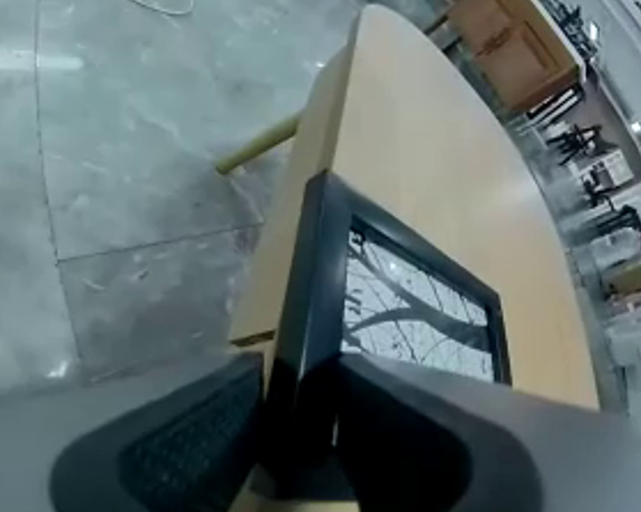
Q: Give the depth of the surface at column 148, row 228 relative to the camera.
Options: 37.6 centimetres | 55.2 centimetres
A: 55.2 centimetres
Q: Looking at this photo, would you say the surface at column 492, row 67 is nearer to the camera than the surface at column 72, row 79?
Options: No | Yes
A: No
Q: Determine whether the surface at column 3, row 8 is located at a distance greater than 20 centimetres from the camera.
Options: No | Yes
A: Yes
Q: How far does the surface at column 150, row 306 lie from the point of view of this shot?
Options: 120.4 centimetres | 79.4 centimetres | 52.3 centimetres | 34.5 centimetres
A: 52.3 centimetres
Q: What's the 3D distance the surface at column 148, row 228 to the surface at column 492, row 67?
Options: 152.4 centimetres | 88.6 centimetres | 51.5 centimetres | 262.3 centimetres
A: 152.4 centimetres
Q: What's the depth of the surface at column 1, row 164 in this frame?
Options: 22.8 centimetres | 39.9 centimetres
A: 39.9 centimetres
Q: From where this photo was taken, how far away is the surface at column 76, row 297?
Options: 44.9 centimetres | 19.9 centimetres | 67.6 centimetres | 29.9 centimetres
A: 44.9 centimetres
